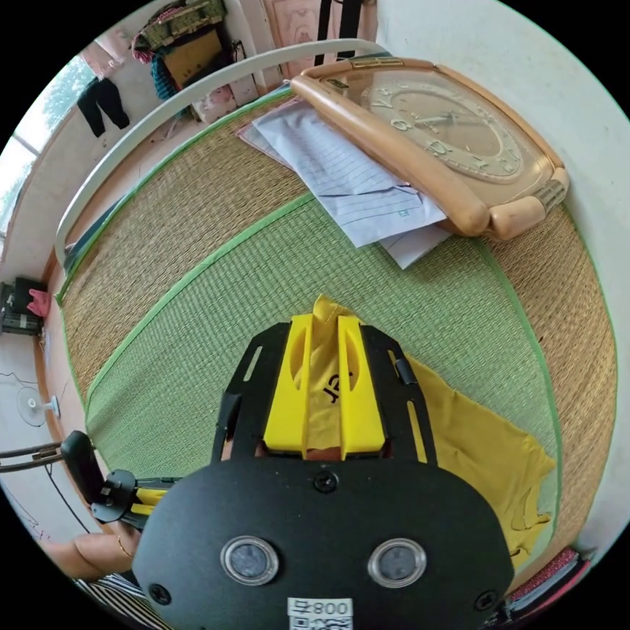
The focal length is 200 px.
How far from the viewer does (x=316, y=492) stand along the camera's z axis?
40 millimetres

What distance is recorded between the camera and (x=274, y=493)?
0.040m

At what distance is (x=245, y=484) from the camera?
4.1cm

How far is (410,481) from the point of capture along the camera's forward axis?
40 mm

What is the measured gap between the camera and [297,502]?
1.49 inches

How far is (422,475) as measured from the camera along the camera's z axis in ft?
0.134

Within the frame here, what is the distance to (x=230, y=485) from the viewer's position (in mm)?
40

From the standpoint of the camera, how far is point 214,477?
42 millimetres

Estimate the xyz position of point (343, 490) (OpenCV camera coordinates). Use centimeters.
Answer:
(0.7, 4.4, 4.0)

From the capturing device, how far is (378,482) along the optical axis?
4.1 centimetres
